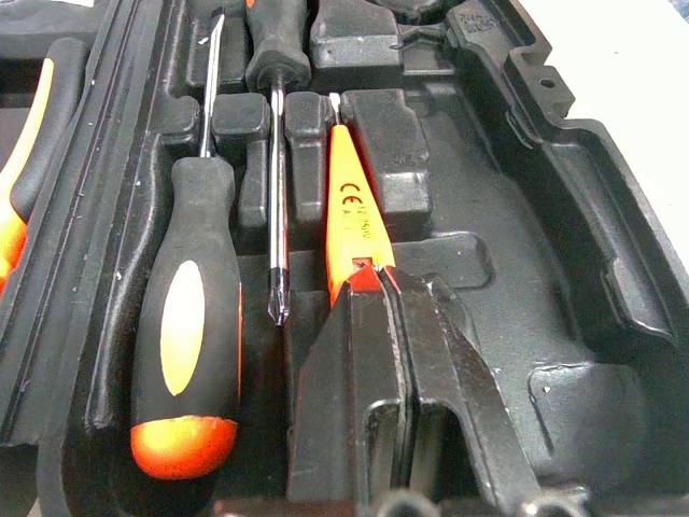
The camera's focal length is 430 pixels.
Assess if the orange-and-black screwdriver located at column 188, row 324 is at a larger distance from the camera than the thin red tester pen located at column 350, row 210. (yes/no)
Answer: No.
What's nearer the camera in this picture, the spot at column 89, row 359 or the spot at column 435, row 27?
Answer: The spot at column 89, row 359.
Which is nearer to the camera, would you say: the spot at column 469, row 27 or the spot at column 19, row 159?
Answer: The spot at column 19, row 159.
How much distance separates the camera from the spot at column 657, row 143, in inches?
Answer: About 6.3 inches.
